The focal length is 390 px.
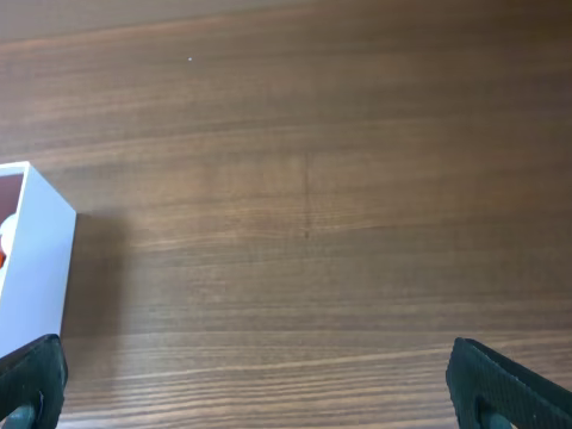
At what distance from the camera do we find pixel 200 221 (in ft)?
1.307

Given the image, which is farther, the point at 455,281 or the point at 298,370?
the point at 455,281

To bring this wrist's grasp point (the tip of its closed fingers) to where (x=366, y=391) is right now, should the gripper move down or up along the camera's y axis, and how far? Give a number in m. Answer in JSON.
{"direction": "down", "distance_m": 0.109}

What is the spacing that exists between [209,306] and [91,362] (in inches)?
4.45

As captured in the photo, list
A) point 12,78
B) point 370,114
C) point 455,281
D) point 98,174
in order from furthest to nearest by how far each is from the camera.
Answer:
point 12,78 → point 370,114 → point 98,174 → point 455,281

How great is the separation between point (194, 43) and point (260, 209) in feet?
0.974

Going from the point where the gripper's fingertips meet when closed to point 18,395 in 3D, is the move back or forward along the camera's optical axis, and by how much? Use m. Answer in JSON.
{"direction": "back", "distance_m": 0.022}

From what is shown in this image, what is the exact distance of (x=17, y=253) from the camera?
29.1cm

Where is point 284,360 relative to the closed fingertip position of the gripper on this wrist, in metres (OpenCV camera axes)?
(0.005, 0.090, 0.235)

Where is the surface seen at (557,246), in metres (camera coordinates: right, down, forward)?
(0.256, 0.030, 0.381)

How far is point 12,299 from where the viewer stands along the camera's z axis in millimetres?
277

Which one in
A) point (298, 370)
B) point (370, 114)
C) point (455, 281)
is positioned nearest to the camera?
point (298, 370)

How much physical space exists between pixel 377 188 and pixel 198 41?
13.39 inches

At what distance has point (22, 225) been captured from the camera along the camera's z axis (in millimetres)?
301

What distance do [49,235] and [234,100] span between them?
10.47 inches

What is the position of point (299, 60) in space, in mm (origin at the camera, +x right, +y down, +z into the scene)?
(18, -208, 522)

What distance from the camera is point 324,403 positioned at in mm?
313

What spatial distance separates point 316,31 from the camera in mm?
551

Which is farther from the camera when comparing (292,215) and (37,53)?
(37,53)

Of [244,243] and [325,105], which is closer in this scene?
[244,243]

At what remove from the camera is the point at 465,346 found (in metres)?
0.092

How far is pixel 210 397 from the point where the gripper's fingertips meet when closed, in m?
0.255

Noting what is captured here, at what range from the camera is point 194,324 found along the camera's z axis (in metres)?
0.345

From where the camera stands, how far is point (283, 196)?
0.413 m

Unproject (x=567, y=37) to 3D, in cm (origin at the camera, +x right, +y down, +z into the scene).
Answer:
(37.3, -23.5, 53.5)

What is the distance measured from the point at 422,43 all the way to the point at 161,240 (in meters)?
0.431

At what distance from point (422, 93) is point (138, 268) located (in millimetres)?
390
